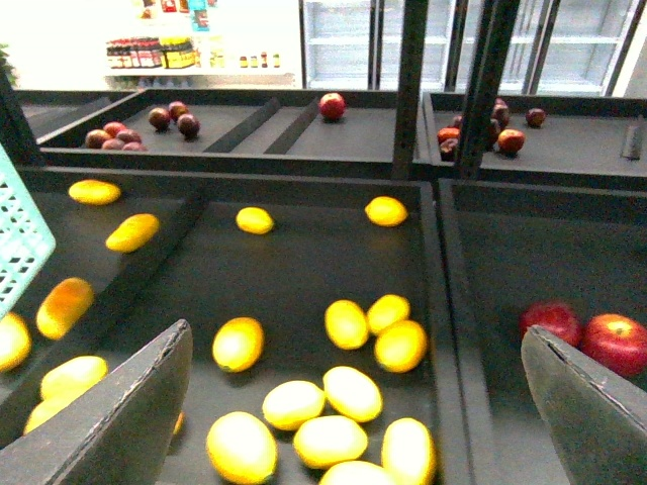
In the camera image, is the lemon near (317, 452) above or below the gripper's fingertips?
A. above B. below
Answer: B
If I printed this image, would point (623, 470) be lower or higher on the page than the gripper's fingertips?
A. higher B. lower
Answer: B
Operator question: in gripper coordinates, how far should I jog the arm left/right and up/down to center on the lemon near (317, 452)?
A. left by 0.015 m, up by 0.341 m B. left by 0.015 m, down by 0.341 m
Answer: B
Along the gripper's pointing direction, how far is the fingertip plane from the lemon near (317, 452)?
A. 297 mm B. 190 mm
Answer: B
